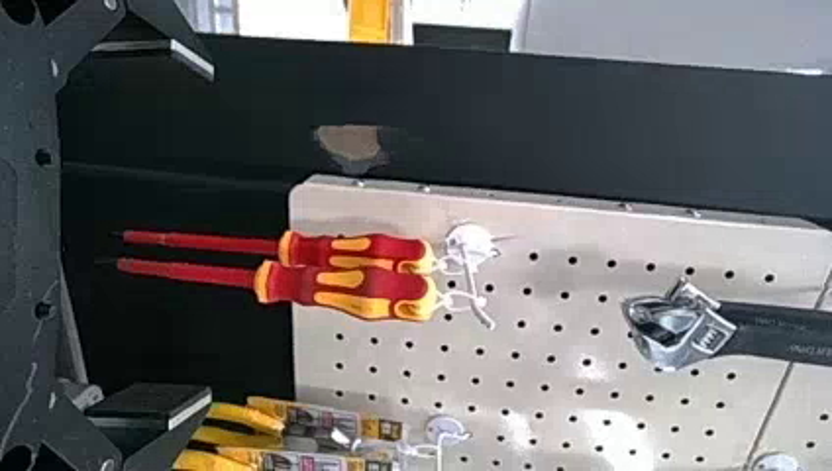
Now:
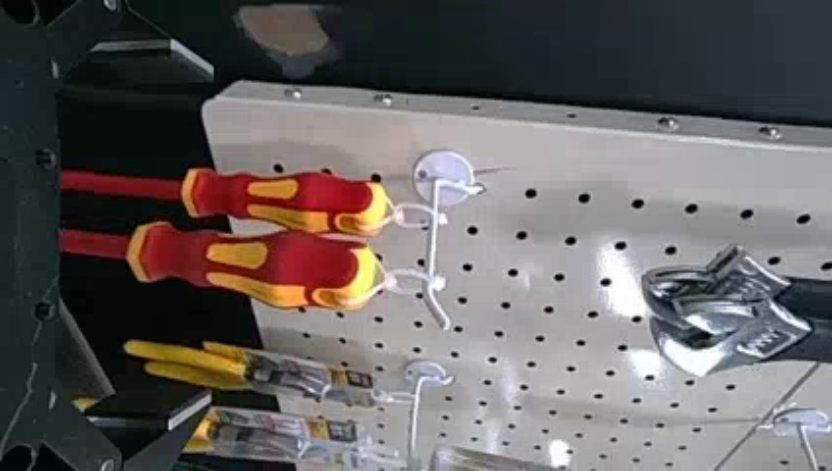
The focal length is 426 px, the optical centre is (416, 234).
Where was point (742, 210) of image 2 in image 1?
[686, 268]
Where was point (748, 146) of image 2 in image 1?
[682, 221]
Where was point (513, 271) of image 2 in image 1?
[521, 323]
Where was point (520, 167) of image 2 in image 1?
[525, 236]
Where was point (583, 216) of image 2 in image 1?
[573, 275]
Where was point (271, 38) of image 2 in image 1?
[339, 147]
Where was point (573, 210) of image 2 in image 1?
[565, 270]
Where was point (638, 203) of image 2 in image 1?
[612, 263]
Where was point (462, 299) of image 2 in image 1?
[479, 350]
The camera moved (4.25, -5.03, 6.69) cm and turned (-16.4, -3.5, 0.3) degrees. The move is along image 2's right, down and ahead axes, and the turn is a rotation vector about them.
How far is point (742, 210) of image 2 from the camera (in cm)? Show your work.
Match in image 1: (686, 268)
Lens distortion: small
Corrected for the turn = (686, 268) rotated by (16.4, 3.5, -0.3) degrees = (730, 142)
Parallax in y = 142 - 210 = -68 px
Pixels from centre = 142 - 234 = -92 px
Depth = (focal length * move down - pixels from centre * move ahead) / parallax = (426 * (-5.03) - (-92) * 6.69) / (-68) = (-2142.78 - (-615.48)) / (-68) = -1527.3 / (-68) = 22.5 cm
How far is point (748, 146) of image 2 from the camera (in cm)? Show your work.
Match in image 1: (682, 221)
Lens distortion: small
Corrected for the turn = (682, 221) rotated by (16.4, 3.5, -0.3) degrees = (735, 89)
Parallax in y = 89 - 146 = -57 px
Pixels from centre = 89 - 234 = -145 px
Depth = (focal length * move down - pixels from centre * move ahead) / parallax = (426 * (-5.03) - (-145) * 6.69) / (-57) = (-2142.78 - (-970.05)) / (-57) = -1172.73 / (-57) = 20.6 cm
